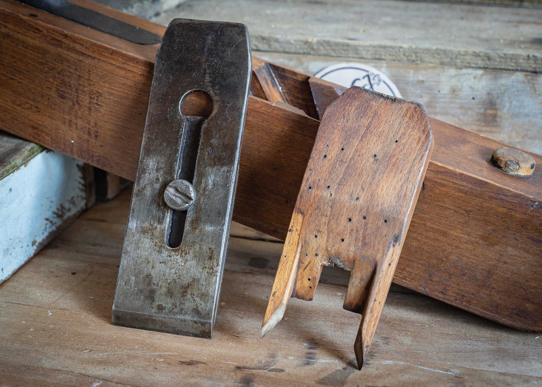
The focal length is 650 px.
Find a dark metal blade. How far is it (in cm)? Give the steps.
Position in the image: (195, 162)
Opposite edges: (162, 331), (210, 23)
Size in the image = sqrt((210 - 162)**2 + (331 - 23)**2) = 312 px
Physical size ~ 18.5 cm
Distance from the camera = focal length * physical size / size in the image = 650 * 18.5 / 312 = 38.5 cm
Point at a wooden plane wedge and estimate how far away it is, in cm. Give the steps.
Position in the image: (354, 206)
Opposite edges: (267, 332), (389, 97)
Size in the image = sqrt((389 - 267)**2 + (332 - 97)**2) = 265 px
Physical size ~ 14.8 cm
Distance from the camera = focal length * physical size / size in the image = 650 * 14.8 / 265 = 36.3 cm
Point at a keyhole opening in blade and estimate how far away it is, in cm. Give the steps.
Position in the image: (188, 154)
Opposite edges: (173, 248), (198, 90)
Size in the image = sqrt((198 - 173)**2 + (248 - 90)**2) = 160 px
Physical size ~ 9.6 cm
Distance from the camera = focal length * physical size / size in the image = 650 * 9.6 / 160 = 39.0 cm
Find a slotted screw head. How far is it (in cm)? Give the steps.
Position in the image: (179, 195)
Opposite edges: (165, 191), (194, 199)
Size in the image = sqrt((194 - 165)**2 + (199 - 191)**2) = 30 px
Physical size ~ 1.8 cm
Distance from the camera = focal length * physical size / size in the image = 650 * 1.8 / 30 = 39.0 cm
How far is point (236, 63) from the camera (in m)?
0.394
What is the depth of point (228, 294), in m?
0.427
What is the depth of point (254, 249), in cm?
49.6
